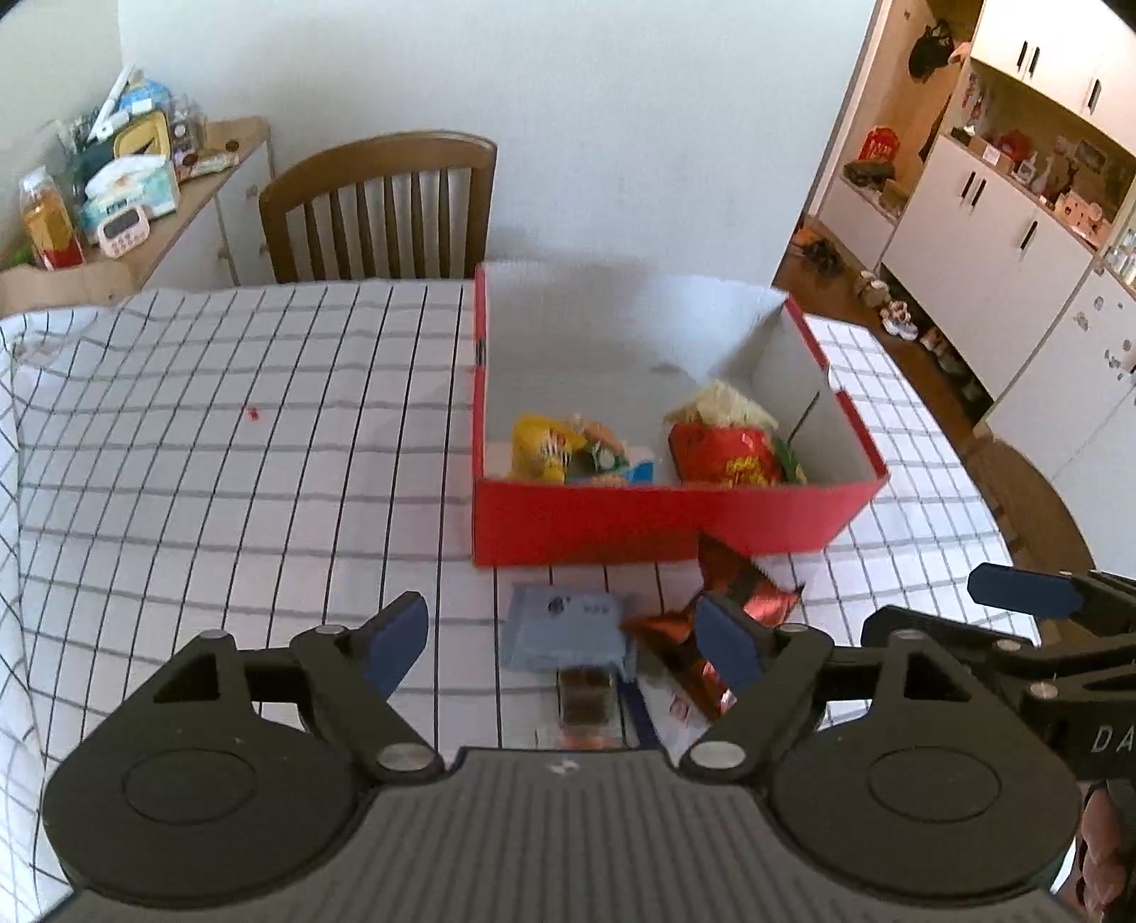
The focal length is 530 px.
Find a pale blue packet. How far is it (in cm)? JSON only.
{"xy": [565, 629], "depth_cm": 32.2}
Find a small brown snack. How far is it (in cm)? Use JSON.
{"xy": [586, 700], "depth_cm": 29.0}
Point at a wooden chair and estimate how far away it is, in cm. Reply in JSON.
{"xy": [384, 206], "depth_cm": 86.9}
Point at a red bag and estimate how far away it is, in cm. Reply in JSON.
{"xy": [732, 455], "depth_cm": 36.9}
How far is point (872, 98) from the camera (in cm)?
196.8
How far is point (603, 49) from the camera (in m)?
0.81
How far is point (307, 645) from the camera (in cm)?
8.6
